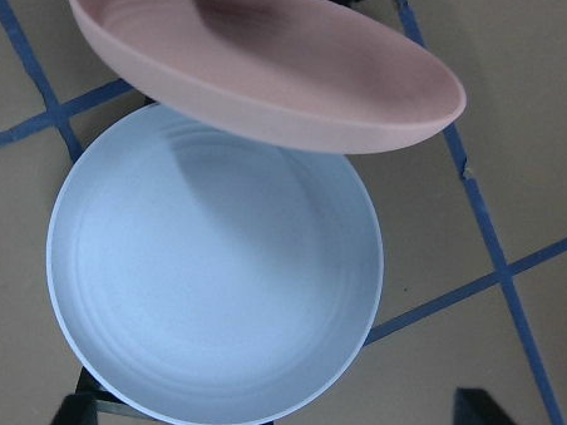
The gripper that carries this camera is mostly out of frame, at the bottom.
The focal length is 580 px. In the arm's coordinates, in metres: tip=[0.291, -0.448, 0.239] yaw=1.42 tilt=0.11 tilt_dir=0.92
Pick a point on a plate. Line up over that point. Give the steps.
Plate: at (215, 258)
Where the gripper would land: (209, 229)
Offset right in the picture ~ 0.003 m
Offset up in the picture ~ -0.020 m
Picture right, in the arm's axes = (cos(yaw), sin(yaw)) = (cos(1.42), sin(1.42)) = (0.150, 0.989)
Picture up, in the arm's axes = (-sin(yaw), cos(yaw)) = (-0.989, 0.150)
Move = offset right * picture right + offset up * picture up = 0.003 * (0.150, 0.989) + (-0.020) * (-0.989, 0.150) = (0.020, 0.000) m
New position = tip + move = (0.291, -0.448) + (0.020, 0.000) = (0.311, -0.448) m
Length of the move = sqrt(0.020**2 + 0.000**2) = 0.02000 m
Lined up before the move (within 0.02 m)? 0.02000 >= 0.02, so no
